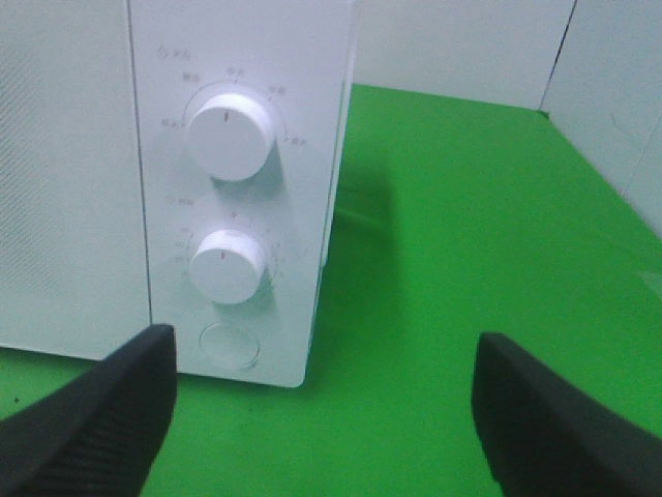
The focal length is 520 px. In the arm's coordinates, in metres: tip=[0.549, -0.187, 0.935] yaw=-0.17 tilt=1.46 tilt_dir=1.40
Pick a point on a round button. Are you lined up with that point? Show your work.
Round button: pixel (230, 347)
Spot straight below the gripper: below the image
Offset right in the image ≈ -0.048 m
Offset up in the image ≈ 0.149 m
Image right, in the arm's axes = (cos(yaw), sin(yaw)) = (cos(-0.17), sin(-0.17)) = (0.986, -0.169)
Image up, in the arm's axes = (-sin(yaw), cos(yaw)) = (0.169, 0.986)
Move = offset right × image right + offset up × image up = -0.048 × (0.986, -0.169) + 0.149 × (0.169, 0.986) = (-0.022, 0.155) m
Goal = tip + move = (0.549, -0.187) + (-0.022, 0.155) = (0.527, -0.032) m
Distance to move = √((-0.022)² + 0.155²) = 0.157 m
Lined up (within 0.02 m)? 0.157 ≥ 0.02, so no
